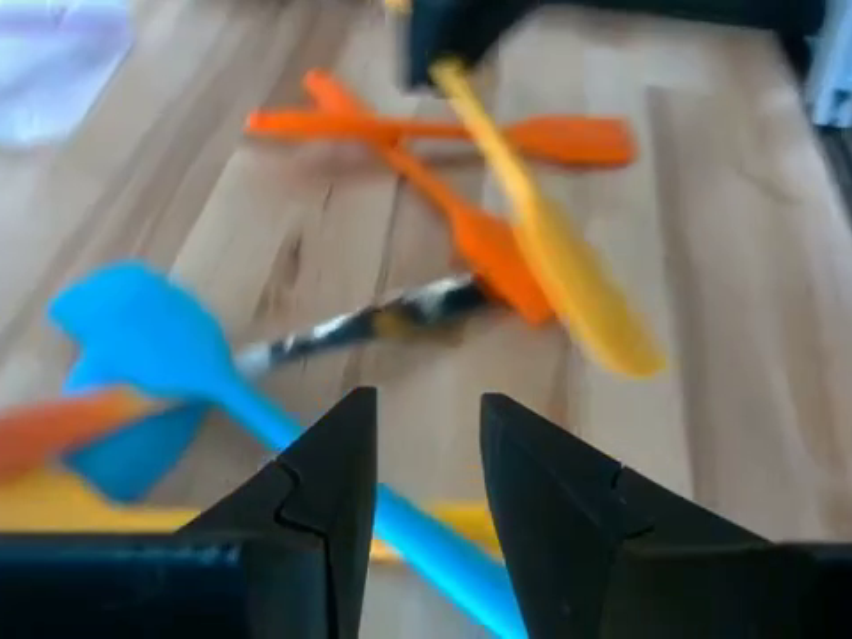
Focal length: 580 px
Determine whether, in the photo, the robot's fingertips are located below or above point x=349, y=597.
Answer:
above
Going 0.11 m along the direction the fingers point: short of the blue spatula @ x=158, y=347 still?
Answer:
nope
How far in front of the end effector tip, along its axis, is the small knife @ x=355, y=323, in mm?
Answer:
118
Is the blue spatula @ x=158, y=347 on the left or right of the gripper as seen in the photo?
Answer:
left
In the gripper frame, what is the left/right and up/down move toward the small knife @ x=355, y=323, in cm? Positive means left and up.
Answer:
(1.8, -2.3)
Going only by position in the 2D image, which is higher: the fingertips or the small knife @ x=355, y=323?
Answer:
the small knife @ x=355, y=323
